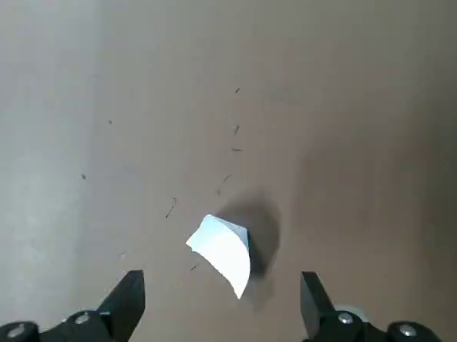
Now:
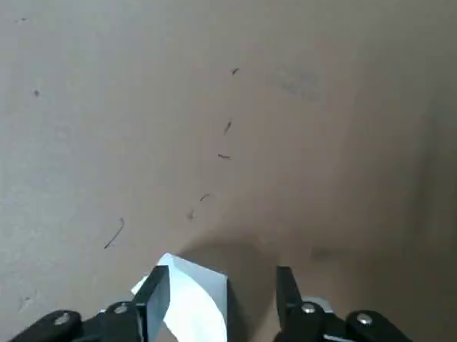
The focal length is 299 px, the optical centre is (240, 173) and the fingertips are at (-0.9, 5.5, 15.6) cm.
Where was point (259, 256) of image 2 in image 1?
[267, 214]
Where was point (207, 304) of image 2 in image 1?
[237, 244]
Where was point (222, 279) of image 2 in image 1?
[244, 231]
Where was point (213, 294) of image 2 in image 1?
[239, 236]
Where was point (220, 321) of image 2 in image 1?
[246, 256]
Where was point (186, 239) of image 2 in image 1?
[218, 206]
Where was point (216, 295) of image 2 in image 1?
[241, 237]
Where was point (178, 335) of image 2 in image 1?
[216, 265]
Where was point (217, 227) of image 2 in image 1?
[237, 196]
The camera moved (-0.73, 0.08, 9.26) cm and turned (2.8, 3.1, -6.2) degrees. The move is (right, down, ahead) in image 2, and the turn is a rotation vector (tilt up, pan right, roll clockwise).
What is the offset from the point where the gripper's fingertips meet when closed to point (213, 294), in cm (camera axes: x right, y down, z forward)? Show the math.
In image 1: (239, 236)
Lens distortion: small
With the camera's turn undone = (239, 236) rotated by (-2.8, -3.1, 6.2) degrees = (215, 250)
Parallax in y = 250 - 294 = -44 px
Pixels from centre = 250 - 173 = 77 px
Depth = (focal length * move down - pixels from centre * move ahead) / parallax = (299 * 0.08 - 77 * 9.26) / (-44) = (23.92 - 713.02) / (-44) = -689.1 / (-44) = 15.7 cm
Right of the camera = (x - centre x) * depth / focal length = (213 - 240) * 15.7 / 299 = -1.4 cm
Down from the camera = (y - centre y) * depth / focal length = (294 - 173) * 15.7 / 299 = 6.4 cm
From the fingertips = (right, down, depth) - fingertips = (-1.4, 6.4, 15.7) - (-0.9, 5.5, 15.6) = (-0.5, 0.9, 0.1) cm
Between the fingers? yes
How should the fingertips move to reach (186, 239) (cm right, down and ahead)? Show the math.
In image 1: (218, 206)
Lens distortion: small
With the camera's turn undone = (218, 206) rotated by (-2.8, -3.1, 6.2) degrees = (197, 218)
Parallax in y = 218 - 239 = -21 px
Pixels from centre = 218 - 173 = 45 px
Depth = (focal length * move down - pixels from centre * move ahead) / parallax = (299 * 0.08 - 45 * 9.26) / (-21) = (23.92 - 416.7) / (-21) = -392.78 / (-21) = 18.7 cm
Right of the camera = (x - centre x) * depth / focal length = (186 - 240) * 18.7 / 299 = -3.4 cm
Down from the camera = (y - centre y) * depth / focal length = (239 - 173) * 18.7 / 299 = 4.1 cm
From the fingertips = (right, down, depth) - fingertips = (-3.4, 4.1, 18.7) - (-0.9, 5.5, 15.6) = (-2.5, -1.4, 3.1) cm
Between the fingers? no
